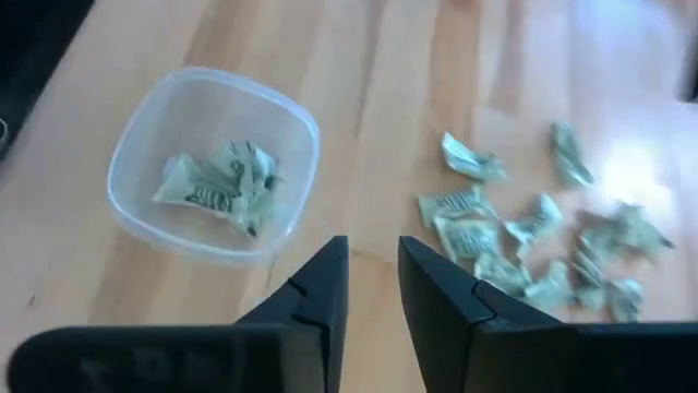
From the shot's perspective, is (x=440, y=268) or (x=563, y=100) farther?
(x=563, y=100)

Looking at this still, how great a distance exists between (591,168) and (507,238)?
11.6 cm

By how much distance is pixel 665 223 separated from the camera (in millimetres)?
300

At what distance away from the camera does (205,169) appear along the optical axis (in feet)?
0.661

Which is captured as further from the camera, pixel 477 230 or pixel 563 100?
pixel 563 100

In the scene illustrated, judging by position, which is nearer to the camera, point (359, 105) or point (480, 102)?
point (359, 105)

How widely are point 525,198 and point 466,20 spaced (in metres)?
0.163

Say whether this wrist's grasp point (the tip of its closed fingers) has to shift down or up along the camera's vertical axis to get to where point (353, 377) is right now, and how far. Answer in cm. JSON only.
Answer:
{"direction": "down", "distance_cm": 8.4}

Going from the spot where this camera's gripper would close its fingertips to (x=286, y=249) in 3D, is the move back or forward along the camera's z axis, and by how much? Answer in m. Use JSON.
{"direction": "forward", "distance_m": 0.103}

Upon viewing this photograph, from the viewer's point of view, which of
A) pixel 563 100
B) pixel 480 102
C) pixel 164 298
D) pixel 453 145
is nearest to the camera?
pixel 164 298

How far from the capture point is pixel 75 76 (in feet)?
0.687

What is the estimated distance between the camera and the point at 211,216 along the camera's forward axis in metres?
0.205

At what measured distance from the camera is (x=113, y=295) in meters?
0.182

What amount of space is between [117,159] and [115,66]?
0.063m

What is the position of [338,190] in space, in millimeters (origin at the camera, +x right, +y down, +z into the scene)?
(-5, -4, 232)

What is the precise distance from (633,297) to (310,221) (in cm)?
24.3

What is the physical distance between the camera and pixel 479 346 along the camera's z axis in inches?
2.22

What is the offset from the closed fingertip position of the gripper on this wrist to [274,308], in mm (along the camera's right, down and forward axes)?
(-24, 2, -45)

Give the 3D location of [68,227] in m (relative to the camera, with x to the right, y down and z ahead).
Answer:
(-0.147, 0.016, 0.186)

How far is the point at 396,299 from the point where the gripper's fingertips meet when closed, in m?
0.122

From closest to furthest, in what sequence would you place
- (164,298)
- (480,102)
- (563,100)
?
(164,298), (480,102), (563,100)

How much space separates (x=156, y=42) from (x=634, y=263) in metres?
0.386

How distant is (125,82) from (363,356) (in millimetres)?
218

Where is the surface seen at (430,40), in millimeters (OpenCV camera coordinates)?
(68, -127, 291)

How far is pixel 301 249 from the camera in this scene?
0.214m

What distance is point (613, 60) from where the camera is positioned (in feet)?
1.136

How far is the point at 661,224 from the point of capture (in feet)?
0.980
